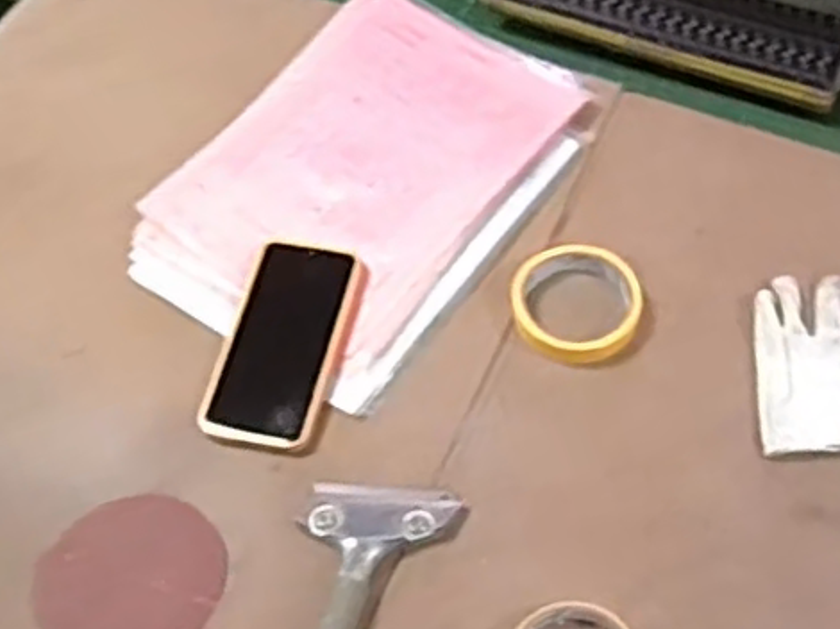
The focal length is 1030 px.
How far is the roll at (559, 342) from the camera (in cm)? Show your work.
Edge pixels: (509, 305), (648, 305)
Real size across the line of sight ~ 10.2 cm
Size in pixels = 648 - 509 = 139 px
Depth = focal length * real size / size in pixels = 1030 * 10.2 / 139 = 75.6 cm
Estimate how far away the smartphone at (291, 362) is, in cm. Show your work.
Edge pixels: (319, 247), (246, 450)
Real size across the line of sight ~ 15.5 cm
Size in pixels = sqrt((319 - 246)**2 + (450 - 247)**2) = 216 px
Depth = focal length * real size / size in pixels = 1030 * 15.5 / 216 = 73.9 cm
